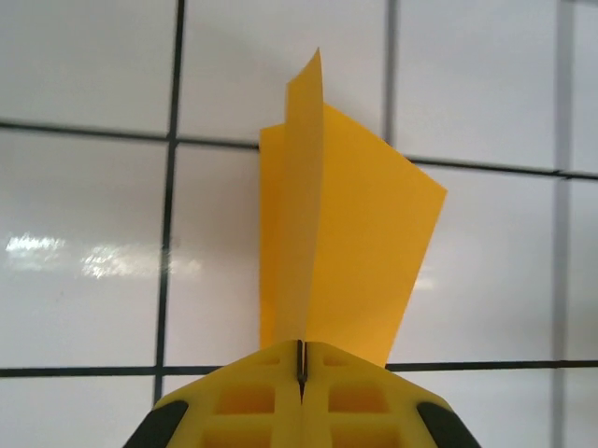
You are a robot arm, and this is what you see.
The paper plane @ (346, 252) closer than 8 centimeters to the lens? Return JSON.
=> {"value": false}
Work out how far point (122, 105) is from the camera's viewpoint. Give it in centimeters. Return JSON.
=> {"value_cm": 15.8}
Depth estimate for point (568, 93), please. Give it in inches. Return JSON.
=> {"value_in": 7.8}
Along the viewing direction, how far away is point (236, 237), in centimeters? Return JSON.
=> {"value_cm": 16.5}
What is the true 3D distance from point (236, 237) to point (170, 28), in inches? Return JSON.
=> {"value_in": 3.8}
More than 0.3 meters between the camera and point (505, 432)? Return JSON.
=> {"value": false}
